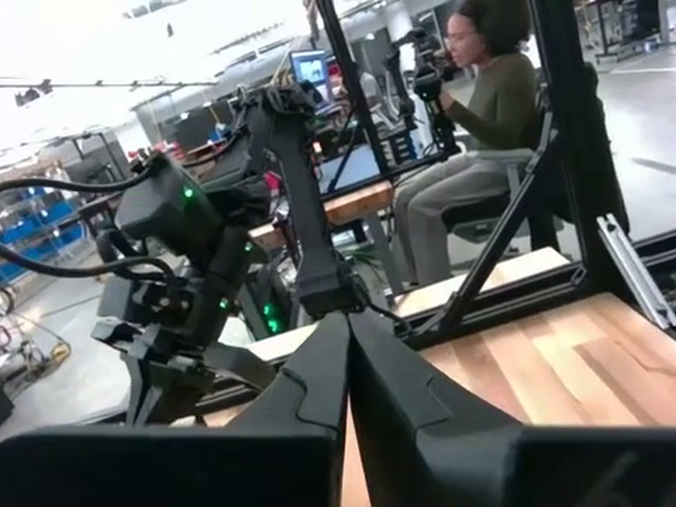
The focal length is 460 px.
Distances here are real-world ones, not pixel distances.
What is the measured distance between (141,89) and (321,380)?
5706 mm

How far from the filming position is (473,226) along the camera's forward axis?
2.05m

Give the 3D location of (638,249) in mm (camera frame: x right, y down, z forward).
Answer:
(433, -5, 680)

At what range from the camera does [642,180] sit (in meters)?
2.98

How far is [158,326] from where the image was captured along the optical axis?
0.35m

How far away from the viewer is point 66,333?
4280mm

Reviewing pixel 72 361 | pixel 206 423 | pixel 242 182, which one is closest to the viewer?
pixel 242 182

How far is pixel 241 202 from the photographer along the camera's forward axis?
386mm

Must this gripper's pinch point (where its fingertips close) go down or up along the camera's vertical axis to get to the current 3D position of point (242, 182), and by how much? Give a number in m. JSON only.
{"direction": "up", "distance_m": 0.082}

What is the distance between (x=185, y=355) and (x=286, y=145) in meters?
0.32

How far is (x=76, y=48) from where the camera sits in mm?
4720

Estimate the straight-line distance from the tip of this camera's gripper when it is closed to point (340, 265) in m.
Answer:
0.53

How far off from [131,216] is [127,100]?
543.4cm

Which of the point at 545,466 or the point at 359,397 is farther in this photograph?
the point at 359,397

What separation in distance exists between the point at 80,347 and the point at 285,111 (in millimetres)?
4007

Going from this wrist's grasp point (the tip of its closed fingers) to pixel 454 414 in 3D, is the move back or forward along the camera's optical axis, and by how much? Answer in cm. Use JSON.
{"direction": "back", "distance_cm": 4.9}

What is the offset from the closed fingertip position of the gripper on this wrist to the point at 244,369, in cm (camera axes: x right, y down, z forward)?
(-8.0, 7.5, 25.8)

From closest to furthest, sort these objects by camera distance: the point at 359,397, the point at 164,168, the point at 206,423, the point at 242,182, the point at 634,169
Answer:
the point at 359,397 → the point at 164,168 → the point at 242,182 → the point at 206,423 → the point at 634,169

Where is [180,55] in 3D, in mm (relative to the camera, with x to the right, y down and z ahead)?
(-1744, -2194, 4952)

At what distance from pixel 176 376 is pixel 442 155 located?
1.65 m

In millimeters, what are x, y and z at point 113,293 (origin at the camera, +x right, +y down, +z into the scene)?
(-181, 32, 355)

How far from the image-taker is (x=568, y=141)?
22.81 inches

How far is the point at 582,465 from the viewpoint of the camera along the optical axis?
0.118 ft

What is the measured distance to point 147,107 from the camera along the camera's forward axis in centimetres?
505.7

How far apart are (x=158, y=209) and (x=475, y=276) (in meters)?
0.46

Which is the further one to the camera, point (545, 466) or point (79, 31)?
point (79, 31)
